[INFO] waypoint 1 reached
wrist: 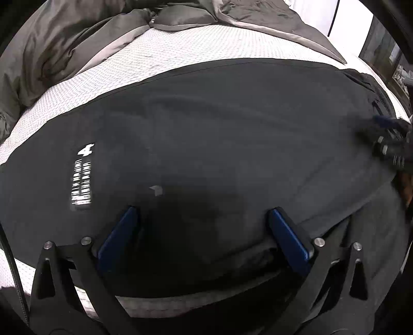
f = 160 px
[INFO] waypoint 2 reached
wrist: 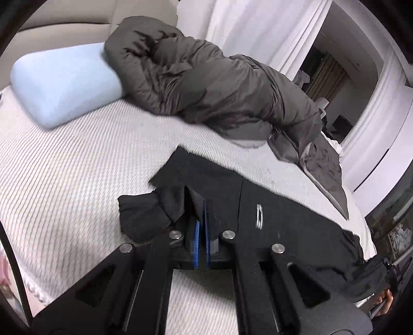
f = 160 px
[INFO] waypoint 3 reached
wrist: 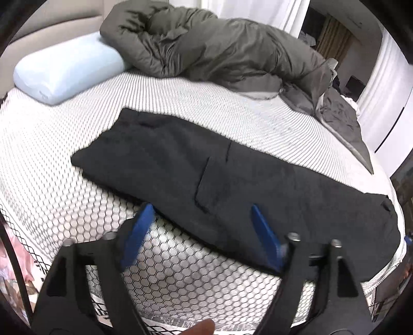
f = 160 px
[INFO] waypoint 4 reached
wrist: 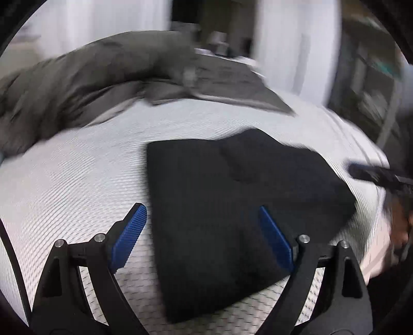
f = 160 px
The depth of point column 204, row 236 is 16.2 centimeters.
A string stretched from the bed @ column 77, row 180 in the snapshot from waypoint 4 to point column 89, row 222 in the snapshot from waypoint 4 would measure 10.8 centimeters.
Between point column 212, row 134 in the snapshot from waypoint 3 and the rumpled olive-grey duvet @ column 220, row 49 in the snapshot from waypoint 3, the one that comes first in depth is point column 212, row 134 in the snapshot from waypoint 3.
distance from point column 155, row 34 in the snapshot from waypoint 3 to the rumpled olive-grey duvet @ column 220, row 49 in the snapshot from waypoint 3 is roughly 28.6 centimeters
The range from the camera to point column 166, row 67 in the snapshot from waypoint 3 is 48.0 centimeters.
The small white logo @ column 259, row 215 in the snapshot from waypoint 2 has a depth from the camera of 33.9 centimeters.
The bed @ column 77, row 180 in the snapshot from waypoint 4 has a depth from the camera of 22.5 centimeters.
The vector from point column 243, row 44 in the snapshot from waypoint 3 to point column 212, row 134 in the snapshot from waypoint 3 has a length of 43.8 centimeters.
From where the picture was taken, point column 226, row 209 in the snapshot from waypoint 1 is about 10.6 centimeters away.
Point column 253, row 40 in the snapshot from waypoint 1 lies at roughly 25.5 centimeters from the camera.
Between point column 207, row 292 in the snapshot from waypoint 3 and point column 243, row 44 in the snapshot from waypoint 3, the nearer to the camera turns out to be point column 207, row 292 in the snapshot from waypoint 3.
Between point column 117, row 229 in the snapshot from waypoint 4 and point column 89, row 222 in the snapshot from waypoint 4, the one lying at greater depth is point column 89, row 222 in the snapshot from waypoint 4.
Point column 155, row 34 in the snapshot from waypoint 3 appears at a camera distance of 46.1 centimeters.
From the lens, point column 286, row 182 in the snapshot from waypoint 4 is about 21.6 centimeters away.
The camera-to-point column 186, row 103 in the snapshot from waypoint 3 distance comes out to 39.1 centimeters.
